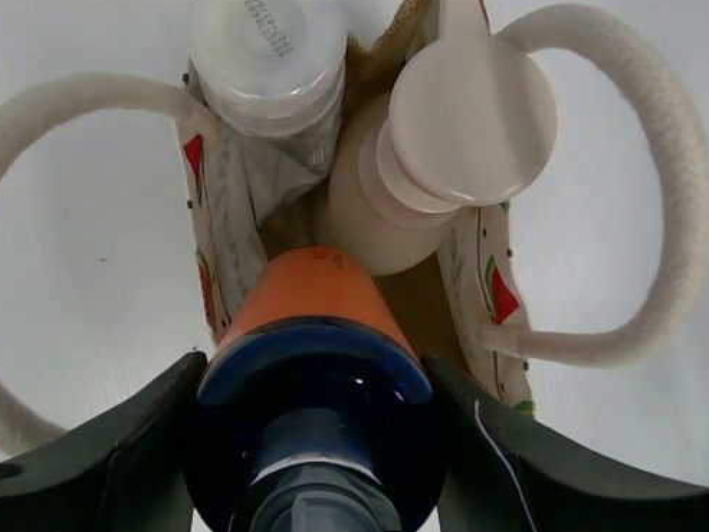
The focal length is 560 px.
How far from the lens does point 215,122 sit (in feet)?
0.674

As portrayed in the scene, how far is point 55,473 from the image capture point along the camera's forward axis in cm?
6.8

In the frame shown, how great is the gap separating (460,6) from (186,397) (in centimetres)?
12.5

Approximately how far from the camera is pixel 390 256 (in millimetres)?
240

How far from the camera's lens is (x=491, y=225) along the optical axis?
222 mm

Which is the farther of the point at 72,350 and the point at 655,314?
the point at 72,350

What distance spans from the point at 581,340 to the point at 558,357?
14 millimetres

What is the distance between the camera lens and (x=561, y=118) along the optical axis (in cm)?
38.3

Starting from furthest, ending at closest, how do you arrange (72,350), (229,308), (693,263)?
1. (72,350)
2. (229,308)
3. (693,263)

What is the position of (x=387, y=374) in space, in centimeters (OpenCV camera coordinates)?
(0.6, 2.2, 11.0)

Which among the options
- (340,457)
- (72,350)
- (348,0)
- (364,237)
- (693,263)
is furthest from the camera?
(348,0)

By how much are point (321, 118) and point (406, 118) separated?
42 mm

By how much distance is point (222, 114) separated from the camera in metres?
0.182

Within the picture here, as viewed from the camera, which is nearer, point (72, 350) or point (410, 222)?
point (410, 222)

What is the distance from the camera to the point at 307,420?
10.4cm

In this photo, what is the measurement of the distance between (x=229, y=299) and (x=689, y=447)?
35.4cm

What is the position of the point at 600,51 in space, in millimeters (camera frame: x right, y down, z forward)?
(56, -49, 132)

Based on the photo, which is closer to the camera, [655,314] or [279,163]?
[655,314]

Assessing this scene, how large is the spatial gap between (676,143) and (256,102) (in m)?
0.109

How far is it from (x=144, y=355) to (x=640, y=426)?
1.103ft

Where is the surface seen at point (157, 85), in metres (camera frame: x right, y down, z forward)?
(-0.061, -0.056, 0.173)

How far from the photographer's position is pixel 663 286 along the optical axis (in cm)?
13.3

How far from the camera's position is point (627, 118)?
1.280 feet
